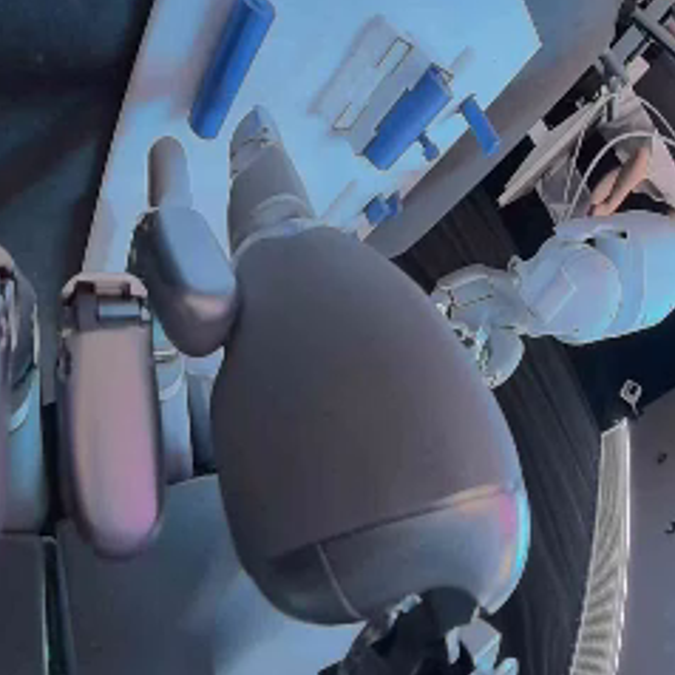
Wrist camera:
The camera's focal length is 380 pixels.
Let me know the depth of pixel x=114, y=38. (in mm) -> It's 90 millimetres away.
What's the camera's distance to pixel x=231, y=12? (in mm) -> I'd say 108 millimetres.
distance from camera to pixel x=514, y=233? (in mm) -> Depth: 2570 millimetres.
Of pixel x=426, y=157 and pixel x=63, y=262, which one is farther from the camera? -> Pixel x=426, y=157, by depth.
How far from the camera would you say pixel x=398, y=12 is? (in mm) -> Looks like 162 millimetres.
What's the camera's distance to pixel x=163, y=126? (in mm) -> The camera is 131 millimetres from pixel x=163, y=126.
What distance separates pixel x=231, y=12 from pixel x=163, y=126? (in mm) -> Somewhere around 48 millimetres.
distance from pixel x=63, y=262 to pixel x=398, y=12? (in mm) -> Approximately 204 millimetres.
